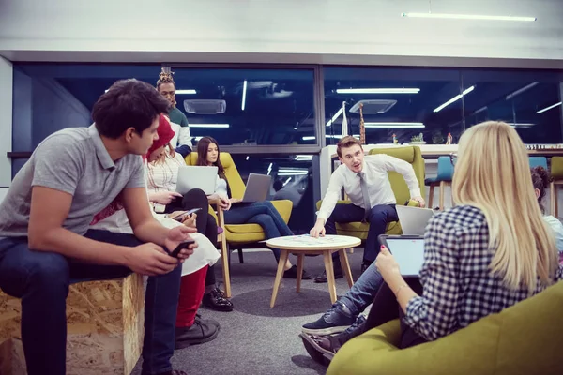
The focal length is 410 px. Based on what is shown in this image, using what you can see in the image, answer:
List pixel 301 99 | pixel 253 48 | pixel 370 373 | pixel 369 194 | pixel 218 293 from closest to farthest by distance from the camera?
pixel 370 373, pixel 218 293, pixel 369 194, pixel 253 48, pixel 301 99

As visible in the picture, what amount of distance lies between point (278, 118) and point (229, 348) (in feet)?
13.6

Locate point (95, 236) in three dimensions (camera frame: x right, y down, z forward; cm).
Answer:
(-64, 17, 141)

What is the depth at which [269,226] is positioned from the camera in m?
2.97

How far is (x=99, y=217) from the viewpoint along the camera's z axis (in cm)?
147

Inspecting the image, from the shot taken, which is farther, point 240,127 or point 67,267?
point 240,127

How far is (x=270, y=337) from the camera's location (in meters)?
1.85

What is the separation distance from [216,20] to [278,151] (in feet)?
5.27

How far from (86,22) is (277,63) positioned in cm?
211

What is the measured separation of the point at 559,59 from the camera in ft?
16.2

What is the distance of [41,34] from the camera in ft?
14.3

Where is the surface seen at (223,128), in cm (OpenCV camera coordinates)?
(-75, -77, 538)

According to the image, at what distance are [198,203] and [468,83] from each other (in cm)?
458

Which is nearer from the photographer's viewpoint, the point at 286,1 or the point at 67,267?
the point at 67,267

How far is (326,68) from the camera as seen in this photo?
5.04 m

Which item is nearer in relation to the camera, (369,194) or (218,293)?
(218,293)

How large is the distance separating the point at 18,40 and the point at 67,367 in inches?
167

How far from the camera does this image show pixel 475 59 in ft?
16.1

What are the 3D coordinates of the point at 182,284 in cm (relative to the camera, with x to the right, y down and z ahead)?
(-43, 42, 180)

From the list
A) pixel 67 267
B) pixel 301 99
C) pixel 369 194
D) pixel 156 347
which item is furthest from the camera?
pixel 301 99

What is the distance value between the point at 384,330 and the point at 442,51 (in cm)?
444

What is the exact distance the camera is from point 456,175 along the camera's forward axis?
0.92 m

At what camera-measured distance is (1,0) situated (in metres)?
4.35
